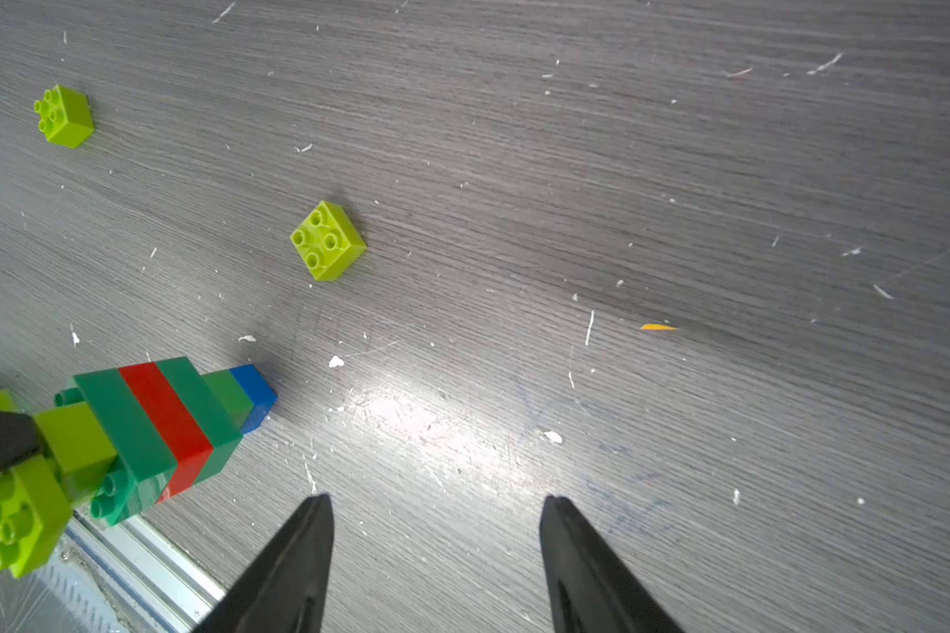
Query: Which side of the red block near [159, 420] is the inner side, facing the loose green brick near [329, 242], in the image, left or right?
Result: right
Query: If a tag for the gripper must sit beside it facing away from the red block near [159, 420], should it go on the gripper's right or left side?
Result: right
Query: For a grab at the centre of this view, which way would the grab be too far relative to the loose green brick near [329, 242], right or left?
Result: right
